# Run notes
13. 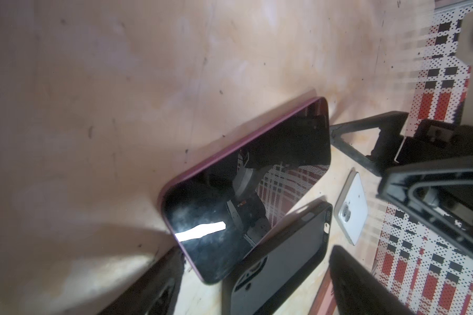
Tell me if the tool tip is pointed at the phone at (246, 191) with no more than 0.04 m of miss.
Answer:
yes
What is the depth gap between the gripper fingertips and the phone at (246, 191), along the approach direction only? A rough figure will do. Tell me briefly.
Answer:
About 0.03 m along the axis.
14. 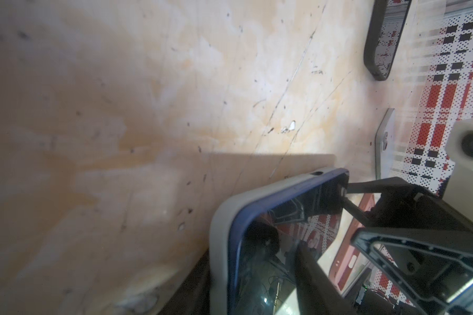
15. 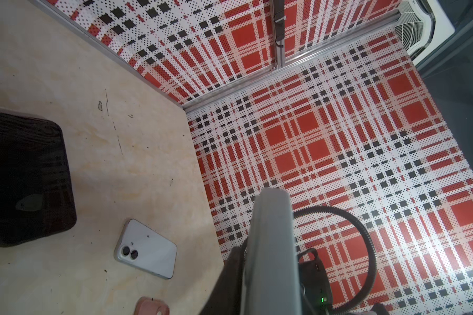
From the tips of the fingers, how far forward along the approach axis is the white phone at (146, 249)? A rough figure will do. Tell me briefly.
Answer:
About 0.18 m along the axis.
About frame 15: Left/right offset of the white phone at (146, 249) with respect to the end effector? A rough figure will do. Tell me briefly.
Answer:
0.21 m to the left to line up with the white phone at (146, 249).
